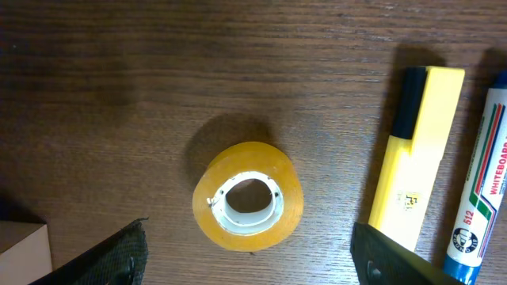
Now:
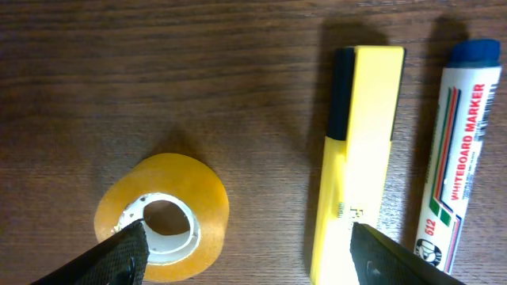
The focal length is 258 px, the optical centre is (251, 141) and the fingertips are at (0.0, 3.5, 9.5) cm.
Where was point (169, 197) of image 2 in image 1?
[262, 176]
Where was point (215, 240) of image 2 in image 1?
[294, 215]
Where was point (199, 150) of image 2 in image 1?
[281, 141]
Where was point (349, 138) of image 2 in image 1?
[415, 138]
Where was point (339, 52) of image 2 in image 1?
[411, 70]
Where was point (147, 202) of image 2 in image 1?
[240, 180]
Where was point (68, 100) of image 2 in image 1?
[178, 90]
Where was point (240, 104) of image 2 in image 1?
[321, 105]
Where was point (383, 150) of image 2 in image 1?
[438, 149]
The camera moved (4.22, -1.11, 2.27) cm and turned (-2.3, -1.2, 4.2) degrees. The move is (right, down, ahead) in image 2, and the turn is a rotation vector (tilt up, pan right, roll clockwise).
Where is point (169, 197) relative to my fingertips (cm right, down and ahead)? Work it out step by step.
Same point in image 1: (262, 176)
Lens distortion: small
With the camera's turn undone = (262, 176) rotated by (2.3, 1.2, -4.2) degrees = (270, 164)
Parallax in x = 270 - 169 = 101 px
Pixels from centre = 270 - 251 = 19 px
Depth = (focal length * move right - pixels from centre * move ahead) / parallax = (258 * 4.22 - 19 * 2.27) / 101 = (1088.76 - 43.13) / 101 = 1045.63 / 101 = 10.4 cm
Right of the camera = (x - centre x) * depth / focal length = (169 - 251) * 10.4 / 258 = -3.3 cm
Down from the camera = (y - centre y) * depth / focal length = (197 - 141) * 10.4 / 258 = 2.3 cm
Offset = (right, down, depth) - fingertips = (-3.3, 2.3, 10.4) - (0.0, 3.5, 9.5) = (-3.3, -1.2, 0.9) cm
Between the fingers? maybe
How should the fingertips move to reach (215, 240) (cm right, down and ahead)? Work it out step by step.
Same point in image 1: (294, 215)
Lens distortion: small
With the camera's turn undone = (294, 215) rotated by (2.3, 1.2, -4.2) degrees = (304, 201)
Parallax in x = 304 - 215 = 89 px
Pixels from centre = 304 - 251 = 53 px
Depth = (focal length * move right - pixels from centre * move ahead) / parallax = (258 * 4.22 - 53 * 2.27) / 89 = (1088.76 - 120.31) / 89 = 968.45 / 89 = 10.9 cm
Right of the camera = (x - centre x) * depth / focal length = (215 - 251) * 10.9 / 258 = -1.5 cm
Down from the camera = (y - centre y) * depth / focal length = (240 - 141) * 10.9 / 258 = 4.2 cm
Offset = (right, down, depth) - fingertips = (-1.5, 4.2, 10.9) - (0.0, 3.5, 9.5) = (-1.5, 0.7, 1.4) cm
Between the fingers? maybe
